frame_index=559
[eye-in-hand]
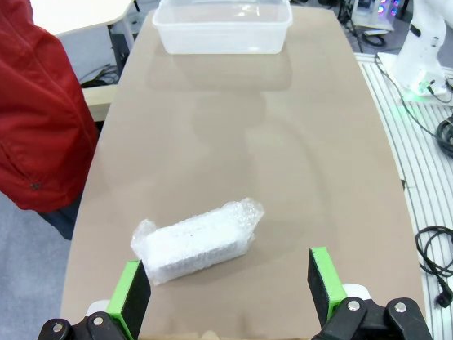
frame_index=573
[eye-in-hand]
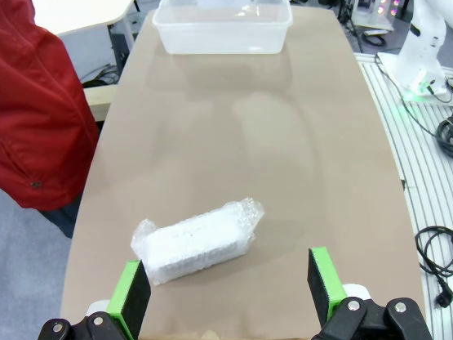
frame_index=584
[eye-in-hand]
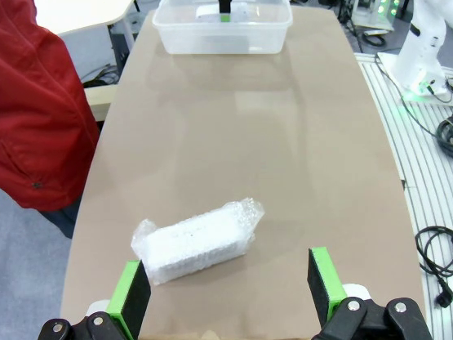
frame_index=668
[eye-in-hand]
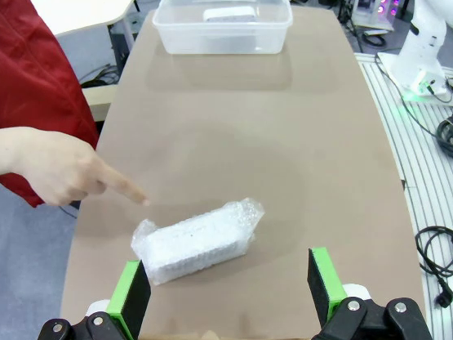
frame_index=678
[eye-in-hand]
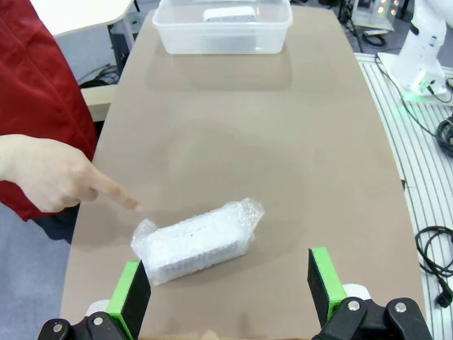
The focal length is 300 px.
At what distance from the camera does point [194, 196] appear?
around 19.7 inches
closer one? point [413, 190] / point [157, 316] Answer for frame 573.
point [157, 316]
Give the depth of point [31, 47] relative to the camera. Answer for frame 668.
around 18.3 inches
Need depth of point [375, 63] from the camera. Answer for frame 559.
around 35.4 inches
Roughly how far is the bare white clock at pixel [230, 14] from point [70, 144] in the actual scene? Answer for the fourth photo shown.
around 23.1 inches
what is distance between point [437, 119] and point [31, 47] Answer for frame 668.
around 43.2 inches
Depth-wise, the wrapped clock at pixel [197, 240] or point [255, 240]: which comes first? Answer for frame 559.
the wrapped clock at pixel [197, 240]
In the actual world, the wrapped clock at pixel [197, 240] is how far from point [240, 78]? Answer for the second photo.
around 16.3 inches
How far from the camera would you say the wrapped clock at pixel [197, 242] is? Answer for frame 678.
around 14.8 inches
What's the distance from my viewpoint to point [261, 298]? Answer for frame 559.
around 16.0 inches
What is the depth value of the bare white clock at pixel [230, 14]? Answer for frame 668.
around 28.6 inches
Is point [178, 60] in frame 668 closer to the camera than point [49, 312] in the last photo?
yes
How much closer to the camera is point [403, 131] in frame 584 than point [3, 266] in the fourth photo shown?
23.0 inches
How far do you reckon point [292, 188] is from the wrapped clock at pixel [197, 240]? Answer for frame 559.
around 8.1 inches
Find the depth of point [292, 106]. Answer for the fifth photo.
around 23.8 inches
